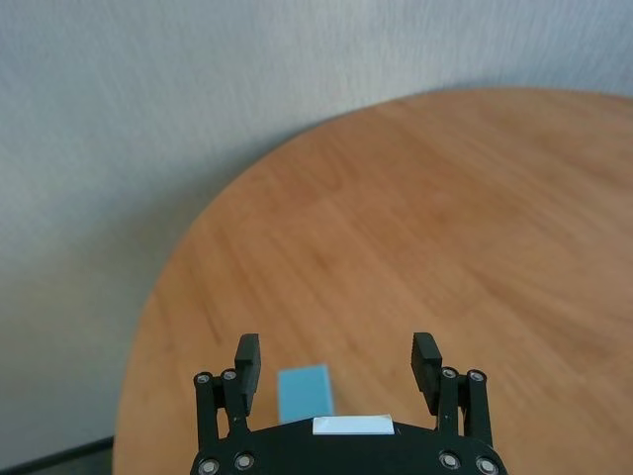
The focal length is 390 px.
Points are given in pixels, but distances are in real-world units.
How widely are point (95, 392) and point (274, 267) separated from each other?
0.708 meters

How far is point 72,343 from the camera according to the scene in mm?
674

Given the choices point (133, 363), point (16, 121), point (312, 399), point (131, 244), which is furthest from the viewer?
point (131, 244)

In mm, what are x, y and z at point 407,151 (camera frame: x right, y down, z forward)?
(100, -94, 405)

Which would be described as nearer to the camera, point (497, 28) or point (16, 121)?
point (16, 121)

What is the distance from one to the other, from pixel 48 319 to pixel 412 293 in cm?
59.4

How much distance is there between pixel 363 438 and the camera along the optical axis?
0.110 meters

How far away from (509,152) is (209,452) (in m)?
0.382

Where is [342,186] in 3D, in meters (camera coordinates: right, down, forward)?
(0.031, -0.055, 0.387)

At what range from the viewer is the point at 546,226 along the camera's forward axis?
0.316m

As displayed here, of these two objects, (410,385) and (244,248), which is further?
(244,248)

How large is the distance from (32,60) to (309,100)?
10.72 inches

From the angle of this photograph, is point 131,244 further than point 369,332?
Yes

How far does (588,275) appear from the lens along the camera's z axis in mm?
282

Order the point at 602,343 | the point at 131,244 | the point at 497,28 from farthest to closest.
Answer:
the point at 131,244
the point at 497,28
the point at 602,343

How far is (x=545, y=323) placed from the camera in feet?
0.866

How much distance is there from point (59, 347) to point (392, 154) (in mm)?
649

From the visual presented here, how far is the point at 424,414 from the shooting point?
0.239m

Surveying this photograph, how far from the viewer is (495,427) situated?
0.229 m

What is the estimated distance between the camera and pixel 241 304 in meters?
0.314

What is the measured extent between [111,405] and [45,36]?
2.607 feet

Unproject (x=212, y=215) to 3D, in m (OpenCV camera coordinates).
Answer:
(-0.100, -0.026, 0.389)

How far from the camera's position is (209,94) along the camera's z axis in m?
0.418
